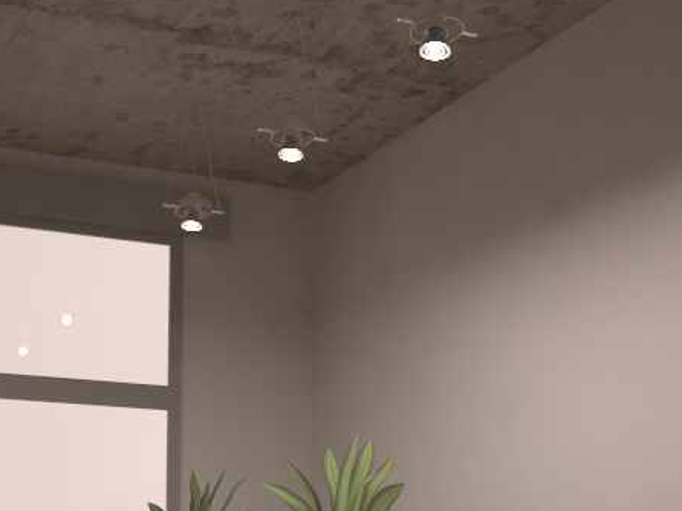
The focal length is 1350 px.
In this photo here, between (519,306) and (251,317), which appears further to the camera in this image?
(251,317)

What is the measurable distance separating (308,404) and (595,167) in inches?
78.6

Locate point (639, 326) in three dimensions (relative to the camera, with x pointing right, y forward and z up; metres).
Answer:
(0.85, 3.93, -0.21)

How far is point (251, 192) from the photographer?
19.3 feet

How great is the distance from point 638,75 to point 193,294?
223 cm

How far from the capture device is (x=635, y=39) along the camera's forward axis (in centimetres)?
414

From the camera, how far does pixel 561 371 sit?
4223 mm

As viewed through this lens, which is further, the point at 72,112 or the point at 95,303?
the point at 95,303

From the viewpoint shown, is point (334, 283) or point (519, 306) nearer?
point (519, 306)

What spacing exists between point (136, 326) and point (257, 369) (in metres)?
0.56

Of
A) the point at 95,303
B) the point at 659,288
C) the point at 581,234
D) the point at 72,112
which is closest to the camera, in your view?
the point at 659,288

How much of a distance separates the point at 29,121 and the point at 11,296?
2.21 feet

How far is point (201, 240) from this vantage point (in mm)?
5712

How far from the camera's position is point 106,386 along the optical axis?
5351mm

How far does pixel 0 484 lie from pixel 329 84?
194 cm

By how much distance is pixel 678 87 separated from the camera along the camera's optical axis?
394cm

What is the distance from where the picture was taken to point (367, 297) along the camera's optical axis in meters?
5.43

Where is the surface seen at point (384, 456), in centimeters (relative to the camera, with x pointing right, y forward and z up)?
(17, 515, -77)

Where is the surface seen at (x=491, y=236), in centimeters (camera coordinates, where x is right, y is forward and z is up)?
(51, 468, 6)

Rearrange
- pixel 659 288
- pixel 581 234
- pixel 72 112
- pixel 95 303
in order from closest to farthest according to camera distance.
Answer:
pixel 659 288
pixel 581 234
pixel 72 112
pixel 95 303

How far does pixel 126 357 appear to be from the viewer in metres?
5.43

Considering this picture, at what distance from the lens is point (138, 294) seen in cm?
552

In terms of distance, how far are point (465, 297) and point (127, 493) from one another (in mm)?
1593
